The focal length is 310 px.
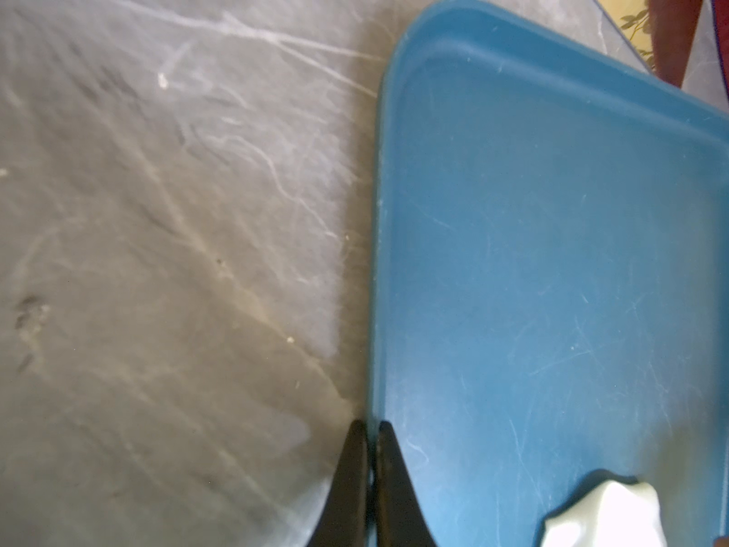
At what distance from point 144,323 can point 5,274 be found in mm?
27

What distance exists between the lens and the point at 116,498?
0.07 metres

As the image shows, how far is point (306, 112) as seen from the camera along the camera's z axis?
0.285ft

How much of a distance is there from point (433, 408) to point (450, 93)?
0.10 meters

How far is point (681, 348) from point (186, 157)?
0.24 metres

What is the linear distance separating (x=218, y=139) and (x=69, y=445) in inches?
2.98

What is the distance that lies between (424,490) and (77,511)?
0.316 ft

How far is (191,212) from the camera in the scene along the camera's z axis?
77mm

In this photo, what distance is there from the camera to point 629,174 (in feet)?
0.47

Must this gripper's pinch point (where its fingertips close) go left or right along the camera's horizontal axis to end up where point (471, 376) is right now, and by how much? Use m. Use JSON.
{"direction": "right", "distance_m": 0.039}

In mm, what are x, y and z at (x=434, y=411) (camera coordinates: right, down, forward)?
(24, 45, 108)

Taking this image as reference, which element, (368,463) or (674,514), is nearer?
(368,463)

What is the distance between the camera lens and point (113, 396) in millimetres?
73

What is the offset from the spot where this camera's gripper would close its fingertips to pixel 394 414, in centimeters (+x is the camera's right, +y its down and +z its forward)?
(0.9, -0.5, 0.5)

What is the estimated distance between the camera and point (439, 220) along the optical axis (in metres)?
0.11

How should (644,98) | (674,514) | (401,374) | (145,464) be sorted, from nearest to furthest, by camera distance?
(145,464) < (401,374) < (644,98) < (674,514)

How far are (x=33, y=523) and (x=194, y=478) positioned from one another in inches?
1.23

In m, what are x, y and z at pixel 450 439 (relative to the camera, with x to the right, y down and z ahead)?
(0.031, 0.056, 0.111)

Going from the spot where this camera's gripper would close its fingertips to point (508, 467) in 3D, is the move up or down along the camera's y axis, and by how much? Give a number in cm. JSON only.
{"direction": "down", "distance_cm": 2.4}

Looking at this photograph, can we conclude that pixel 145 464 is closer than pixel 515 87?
Yes

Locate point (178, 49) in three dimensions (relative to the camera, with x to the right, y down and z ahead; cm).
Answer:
(-4.6, -5.2, 7.4)

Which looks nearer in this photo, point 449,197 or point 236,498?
point 236,498

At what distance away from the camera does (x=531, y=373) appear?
12.3cm

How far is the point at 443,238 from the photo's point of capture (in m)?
0.11

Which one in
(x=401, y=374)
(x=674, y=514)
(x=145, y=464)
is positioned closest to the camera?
(x=145, y=464)

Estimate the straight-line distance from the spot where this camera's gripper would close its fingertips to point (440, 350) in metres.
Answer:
0.04

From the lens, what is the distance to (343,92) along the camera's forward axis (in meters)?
0.09
